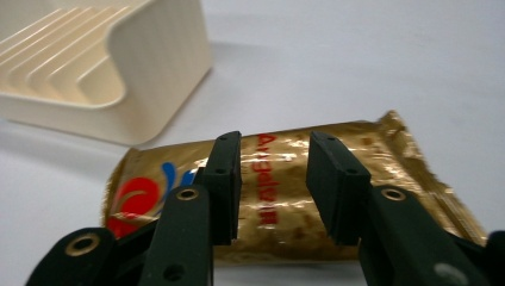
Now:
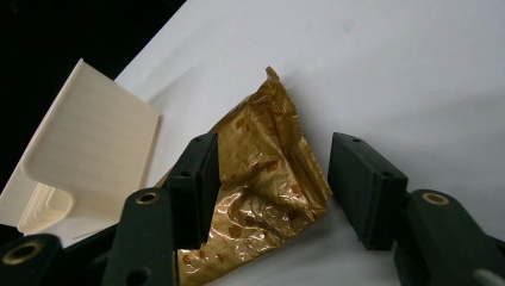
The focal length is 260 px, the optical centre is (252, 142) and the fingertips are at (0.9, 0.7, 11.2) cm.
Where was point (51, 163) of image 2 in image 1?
[127, 44]
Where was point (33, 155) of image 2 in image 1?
[121, 27]
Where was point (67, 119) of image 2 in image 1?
[161, 13]
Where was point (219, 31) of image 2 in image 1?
[308, 37]
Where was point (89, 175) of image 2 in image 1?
[144, 78]
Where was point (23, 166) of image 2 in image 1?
[109, 33]
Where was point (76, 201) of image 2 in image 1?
[124, 99]
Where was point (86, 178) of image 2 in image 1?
[141, 78]
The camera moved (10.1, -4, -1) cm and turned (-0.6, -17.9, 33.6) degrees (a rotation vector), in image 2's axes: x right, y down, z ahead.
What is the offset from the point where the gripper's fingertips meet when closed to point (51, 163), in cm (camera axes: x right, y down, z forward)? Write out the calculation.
Match in image 1: (127, 44)
Lens distortion: small
With the camera's turn undone = (127, 44) rotated by (0.6, 17.9, -33.6) degrees = (183, 107)
Parallax in x = 183 − 51 = 132 px
Pixels from centre = 183 − 252 = -69 px
Depth = (focal length × move right − pixels from centre × move ahead) ÷ parallax = (260 × 10.1 − (-69) × (-1)) ÷ 132 = (2626 − 69) ÷ 132 = 2557 ÷ 132 = 19.4 cm
Right of the camera = (x − centre x) × depth ÷ focal length = (51 − 252) × 19.4 ÷ 260 = -15.0 cm
Down from the camera = (y − centre y) × depth ÷ focal length = (163 − 142) × 19.4 ÷ 260 = 1.6 cm
Offset = (right, down, depth) − fingertips = (-15.0, 1.6, 19.4) − (0.9, 0.7, 11.2) = (-15.9, 0.9, 8.2) cm
Between the fingers? no
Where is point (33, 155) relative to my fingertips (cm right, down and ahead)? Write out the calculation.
Match in image 1: (121, 27)
Lens distortion: small
With the camera's turn undone = (121, 27) rotated by (0.6, 17.9, -33.6) degrees = (172, 98)
Parallax in x = 172 − 33 = 139 px
Pixels from centre = 172 − 252 = -80 px
Depth = (focal length × move right − pixels from centre × move ahead) ÷ parallax = (260 × 10.1 − (-80) × (-1)) ÷ 139 = (2626 − 80) ÷ 139 = 2546 ÷ 139 = 18.3 cm
Right of the camera = (x − centre x) × depth ÷ focal length = (33 − 252) × 18.3 ÷ 260 = -15.4 cm
Down from the camera = (y − centre y) × depth ÷ focal length = (155 − 142) × 18.3 ÷ 260 = 0.9 cm
Offset = (right, down, depth) − fingertips = (-15.4, 0.9, 18.3) − (0.9, 0.7, 11.2) = (-16.3, 0.2, 7.1) cm
Between the fingers? no
